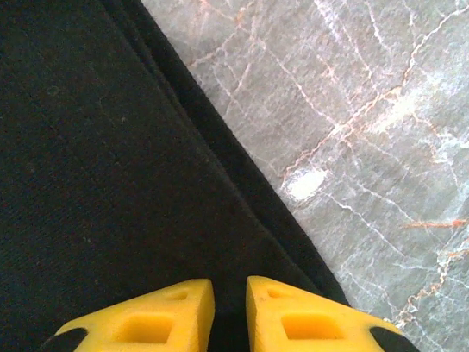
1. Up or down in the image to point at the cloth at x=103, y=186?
Up.
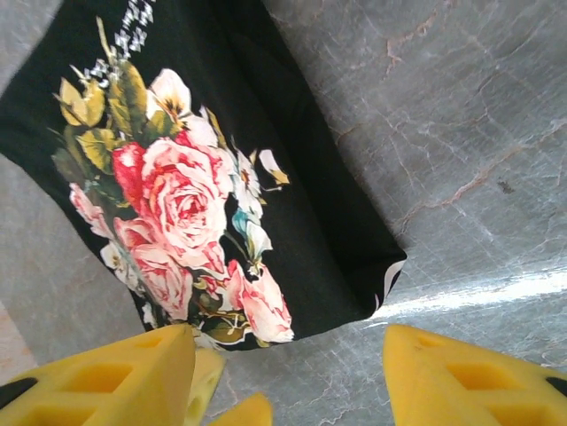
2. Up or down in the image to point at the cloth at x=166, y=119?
Up.
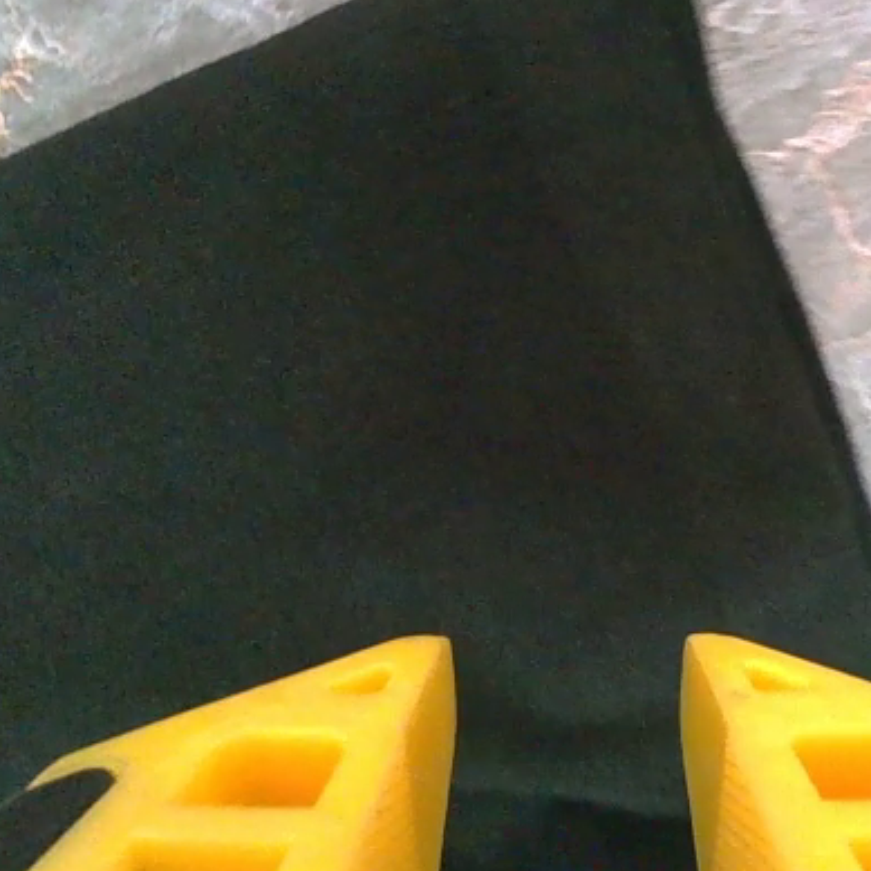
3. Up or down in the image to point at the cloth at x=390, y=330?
Up.
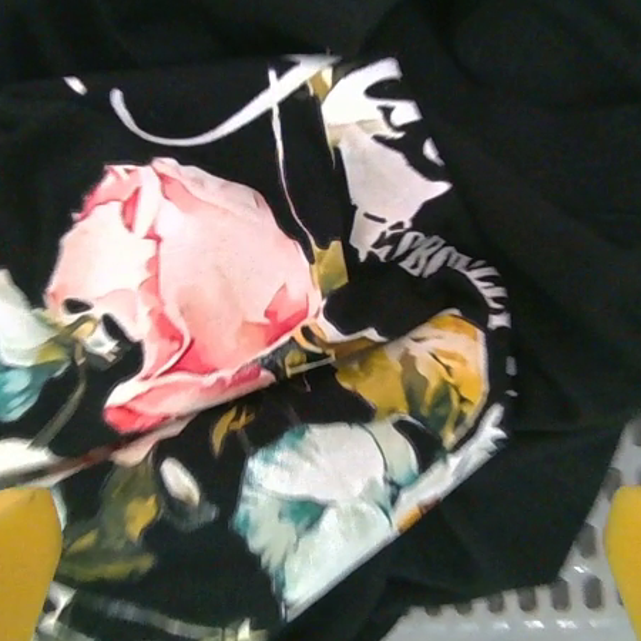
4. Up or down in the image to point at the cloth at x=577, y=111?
Up.
